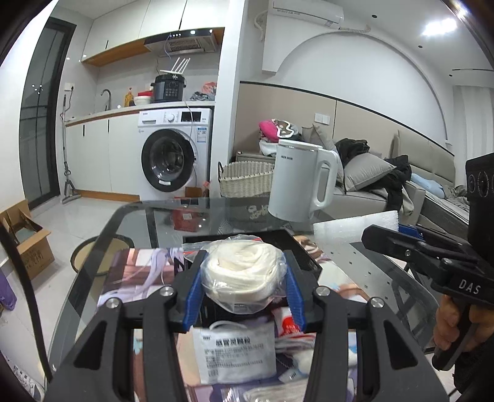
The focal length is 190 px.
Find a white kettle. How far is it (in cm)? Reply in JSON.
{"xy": [301, 180], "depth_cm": 49.7}
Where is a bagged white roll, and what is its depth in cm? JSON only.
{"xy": [242, 272], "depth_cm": 9.7}
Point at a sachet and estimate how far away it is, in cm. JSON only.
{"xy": [236, 355], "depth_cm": 14.9}
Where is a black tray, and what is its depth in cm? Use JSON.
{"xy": [301, 250], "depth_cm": 27.6}
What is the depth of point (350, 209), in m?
1.25
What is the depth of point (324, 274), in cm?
32.5
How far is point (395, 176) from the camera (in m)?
1.24
